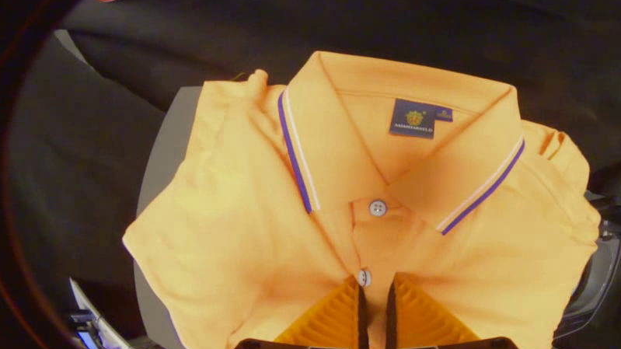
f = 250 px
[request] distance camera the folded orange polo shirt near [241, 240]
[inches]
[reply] Approximately 5.6 inches.
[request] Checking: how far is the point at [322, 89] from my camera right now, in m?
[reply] It's roughly 0.141 metres from the lens.
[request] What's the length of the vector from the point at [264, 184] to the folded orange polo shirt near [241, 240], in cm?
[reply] That's roughly 4.1 centimetres.
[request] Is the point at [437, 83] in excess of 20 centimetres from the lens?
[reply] no
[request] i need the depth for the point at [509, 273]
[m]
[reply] Its depth is about 0.099 metres.
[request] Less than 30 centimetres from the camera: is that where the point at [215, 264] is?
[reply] yes
